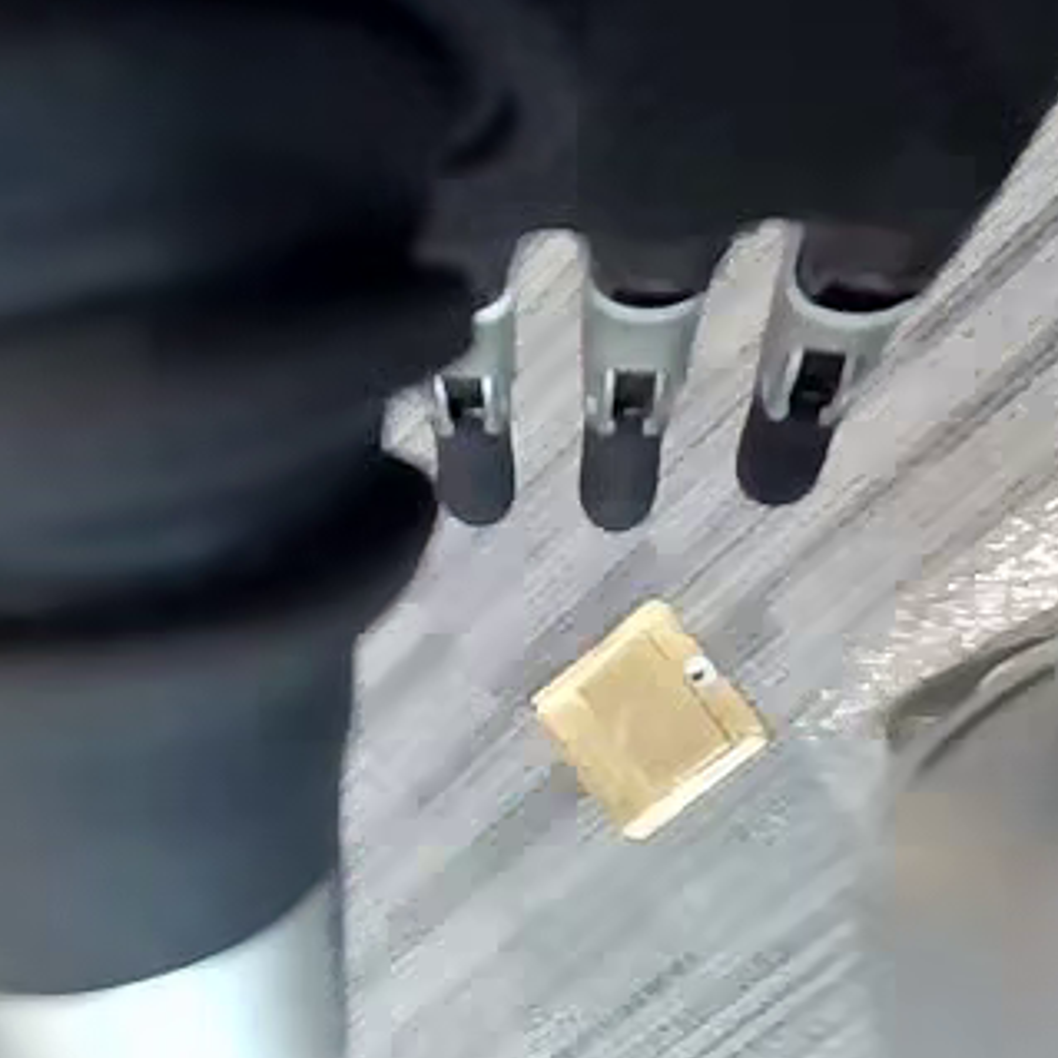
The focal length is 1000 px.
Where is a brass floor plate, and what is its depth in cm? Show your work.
Position in the image: (648, 721)
Edge pixels: (592, 651), (703, 791)
Apparent size = sqrt((703 - 592)**2 + (791 - 651)**2) = 179 px
Real size ~ 11.1 cm
Distance from the camera = focal length * real size / apparent size = 1000 * 11.1 / 179 = 62.0 cm
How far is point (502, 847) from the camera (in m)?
0.66
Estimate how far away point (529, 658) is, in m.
0.66
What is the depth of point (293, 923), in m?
0.06
